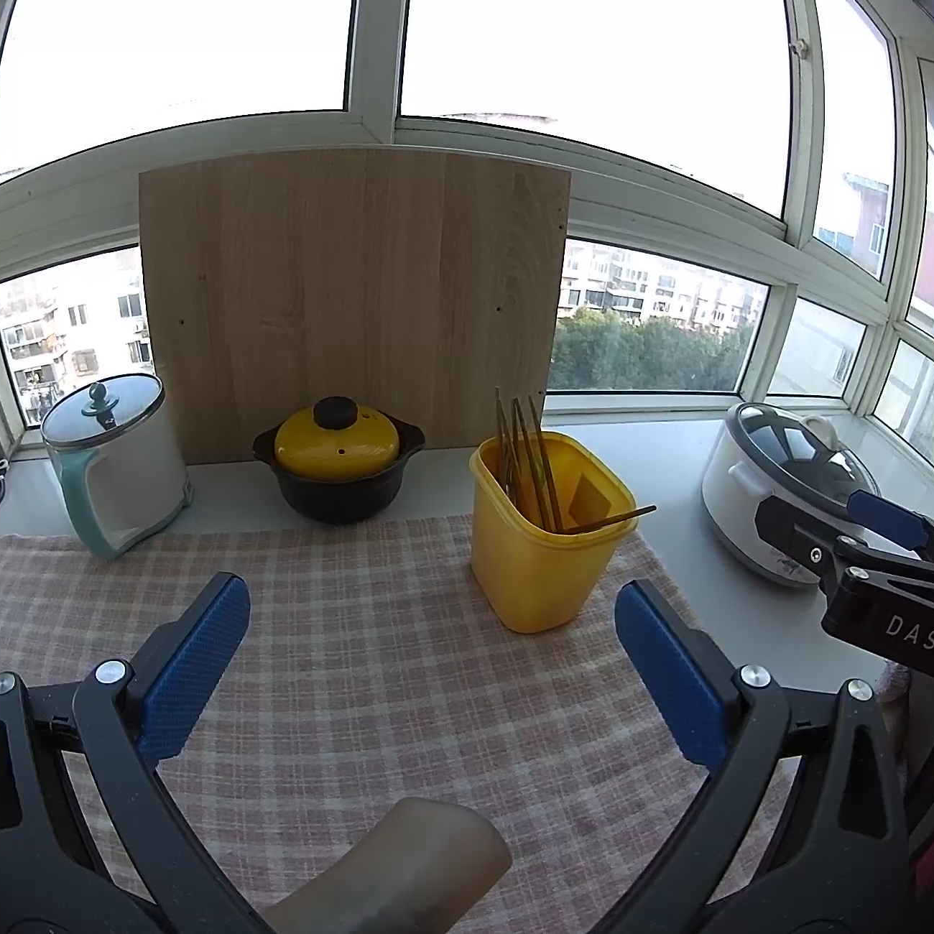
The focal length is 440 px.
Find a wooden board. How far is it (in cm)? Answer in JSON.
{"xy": [396, 280], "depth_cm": 51.5}
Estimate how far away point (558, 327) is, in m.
0.705
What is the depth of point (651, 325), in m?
0.736
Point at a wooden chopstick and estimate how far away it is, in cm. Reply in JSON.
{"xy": [547, 468], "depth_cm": 41.4}
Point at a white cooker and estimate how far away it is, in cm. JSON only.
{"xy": [771, 439], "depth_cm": 50.4}
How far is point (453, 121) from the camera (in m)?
0.485
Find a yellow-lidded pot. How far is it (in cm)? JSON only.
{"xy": [336, 439], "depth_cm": 47.0}
